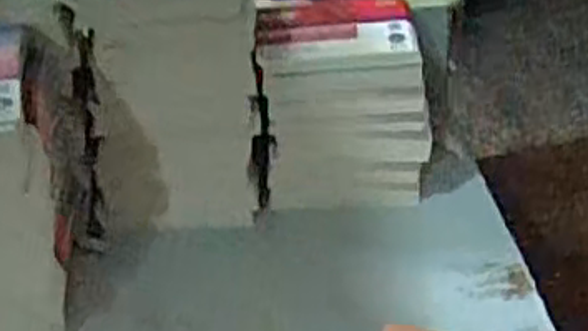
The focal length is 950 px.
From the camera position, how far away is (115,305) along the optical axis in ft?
1.783

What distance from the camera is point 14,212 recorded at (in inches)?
18.80

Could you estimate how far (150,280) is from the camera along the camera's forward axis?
0.565m

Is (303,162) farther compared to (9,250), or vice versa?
(303,162)

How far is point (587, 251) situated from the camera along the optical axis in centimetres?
96.2

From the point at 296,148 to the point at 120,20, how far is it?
140 millimetres

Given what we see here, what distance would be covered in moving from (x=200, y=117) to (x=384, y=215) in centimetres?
13.8

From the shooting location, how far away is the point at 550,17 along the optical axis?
94.5 centimetres

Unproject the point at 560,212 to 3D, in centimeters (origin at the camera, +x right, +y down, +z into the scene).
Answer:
(25.7, 4.5, 93.1)

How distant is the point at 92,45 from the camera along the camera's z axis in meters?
0.574

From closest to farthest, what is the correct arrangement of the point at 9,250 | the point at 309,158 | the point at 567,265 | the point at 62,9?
the point at 9,250, the point at 62,9, the point at 309,158, the point at 567,265

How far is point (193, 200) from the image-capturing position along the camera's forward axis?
0.614 m

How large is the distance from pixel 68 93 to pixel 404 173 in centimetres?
22.1

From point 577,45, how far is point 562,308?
0.273 m

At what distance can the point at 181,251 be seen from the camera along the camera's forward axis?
590 mm

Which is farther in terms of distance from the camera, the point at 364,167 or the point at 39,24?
the point at 364,167

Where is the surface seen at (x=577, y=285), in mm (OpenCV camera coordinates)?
(290, 122, 988)

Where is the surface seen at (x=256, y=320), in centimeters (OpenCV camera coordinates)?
(-2.1, 8.9, 54.6)

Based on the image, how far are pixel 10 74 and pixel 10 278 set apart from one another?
109mm

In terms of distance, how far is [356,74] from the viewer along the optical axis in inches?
23.56

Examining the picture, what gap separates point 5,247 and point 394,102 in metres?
0.259

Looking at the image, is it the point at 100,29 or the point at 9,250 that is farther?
the point at 100,29

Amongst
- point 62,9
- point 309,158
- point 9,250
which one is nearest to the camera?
point 9,250
